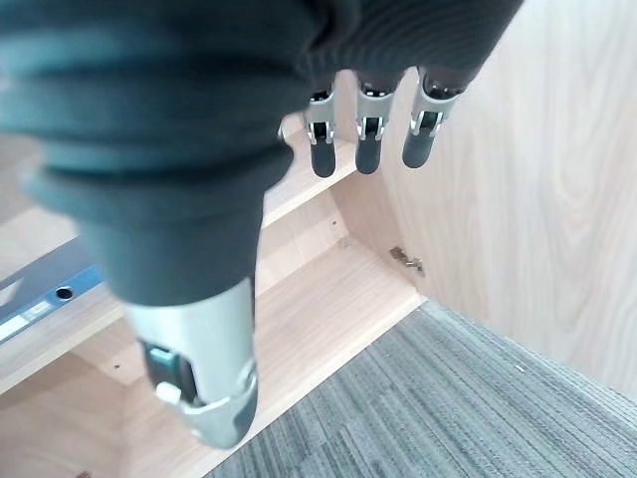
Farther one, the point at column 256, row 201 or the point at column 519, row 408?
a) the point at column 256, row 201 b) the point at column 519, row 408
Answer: b
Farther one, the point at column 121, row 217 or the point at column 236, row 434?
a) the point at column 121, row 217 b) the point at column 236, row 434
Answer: b
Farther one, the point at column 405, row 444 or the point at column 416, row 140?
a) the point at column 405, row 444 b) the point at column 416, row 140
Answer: a
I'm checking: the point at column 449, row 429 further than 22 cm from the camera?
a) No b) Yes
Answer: b
